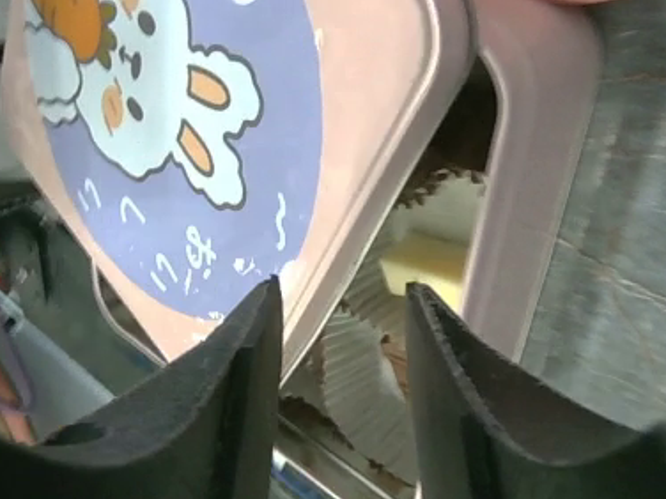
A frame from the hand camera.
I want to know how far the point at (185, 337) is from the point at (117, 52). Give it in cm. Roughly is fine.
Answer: ~10 centimetres
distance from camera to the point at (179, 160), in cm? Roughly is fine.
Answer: ~23 centimetres
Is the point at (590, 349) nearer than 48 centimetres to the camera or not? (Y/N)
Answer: Y
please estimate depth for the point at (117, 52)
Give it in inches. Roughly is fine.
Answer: ~9 inches
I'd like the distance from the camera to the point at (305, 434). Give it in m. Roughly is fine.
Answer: ~0.28 metres
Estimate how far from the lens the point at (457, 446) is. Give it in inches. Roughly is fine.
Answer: ~3 inches
